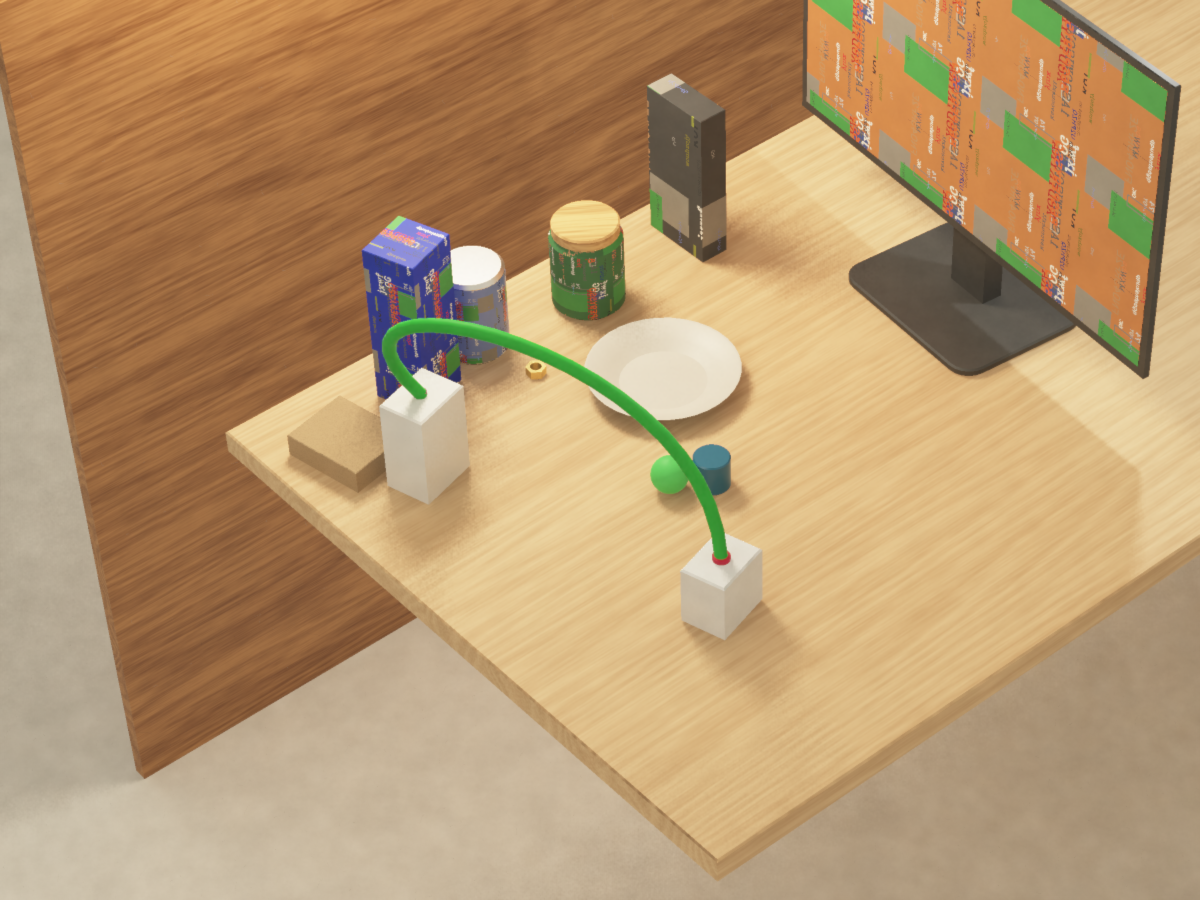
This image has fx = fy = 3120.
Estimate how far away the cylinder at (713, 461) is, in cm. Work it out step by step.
Actual span ≈ 5.0 cm
Edges: (704, 445), (729, 487)
Span in pixels = sqrt((729 - 704)^2 + (487 - 445)^2) = 49 px
Depth = focal length * actual span / span in pixels = 3120 * 5.0 / 49 = 318.4 cm
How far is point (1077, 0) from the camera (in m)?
3.810
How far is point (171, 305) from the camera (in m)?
3.603
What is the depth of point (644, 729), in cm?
293.8
